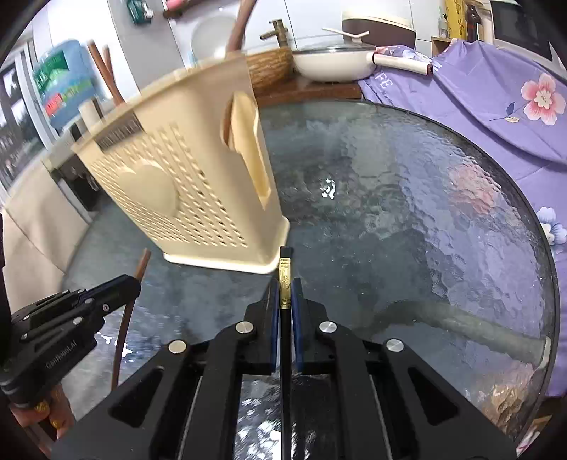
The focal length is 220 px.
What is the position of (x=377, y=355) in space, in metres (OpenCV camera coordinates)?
(0.033, 0.044, 0.062)

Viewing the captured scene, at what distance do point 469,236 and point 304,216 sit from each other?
173mm

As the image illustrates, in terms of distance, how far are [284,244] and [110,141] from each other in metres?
0.162

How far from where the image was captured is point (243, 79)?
3.97 inches

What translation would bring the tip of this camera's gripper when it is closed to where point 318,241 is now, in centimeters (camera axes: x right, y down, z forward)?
(3.1, -2.5, 6.5)

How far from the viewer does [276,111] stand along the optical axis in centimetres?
46.1

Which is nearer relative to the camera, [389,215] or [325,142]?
[389,215]

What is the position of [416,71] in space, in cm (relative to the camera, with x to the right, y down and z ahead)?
(36.3, -42.6, 38.9)

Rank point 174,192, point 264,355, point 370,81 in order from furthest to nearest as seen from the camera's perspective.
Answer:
1. point 370,81
2. point 174,192
3. point 264,355

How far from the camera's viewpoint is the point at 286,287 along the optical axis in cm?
11.7

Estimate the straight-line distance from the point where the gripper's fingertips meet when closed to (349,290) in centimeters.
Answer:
5.8

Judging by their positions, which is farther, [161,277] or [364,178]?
[364,178]

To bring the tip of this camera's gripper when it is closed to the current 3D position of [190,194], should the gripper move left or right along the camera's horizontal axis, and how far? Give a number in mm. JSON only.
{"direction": "left", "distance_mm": 58}

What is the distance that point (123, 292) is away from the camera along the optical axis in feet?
0.400

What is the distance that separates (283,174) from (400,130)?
22.0 cm

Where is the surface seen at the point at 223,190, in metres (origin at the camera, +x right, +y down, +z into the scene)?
(-0.033, -0.021, 0.116)

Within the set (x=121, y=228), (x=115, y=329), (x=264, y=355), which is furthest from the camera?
(x=121, y=228)

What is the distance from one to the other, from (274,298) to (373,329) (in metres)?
0.086

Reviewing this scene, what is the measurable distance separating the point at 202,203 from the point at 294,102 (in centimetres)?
48.2

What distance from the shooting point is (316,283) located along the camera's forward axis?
6.59 inches

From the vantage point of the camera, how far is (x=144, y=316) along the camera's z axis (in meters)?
0.176

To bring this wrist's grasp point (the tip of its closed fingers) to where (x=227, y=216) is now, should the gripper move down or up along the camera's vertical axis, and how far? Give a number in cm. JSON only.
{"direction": "up", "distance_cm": 4.4}

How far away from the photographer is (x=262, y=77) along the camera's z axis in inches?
23.48

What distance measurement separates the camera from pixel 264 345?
0.069 metres

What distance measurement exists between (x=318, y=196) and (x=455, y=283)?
16.4 cm

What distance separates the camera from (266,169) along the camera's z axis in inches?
6.01

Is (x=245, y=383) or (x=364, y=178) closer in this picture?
(x=245, y=383)
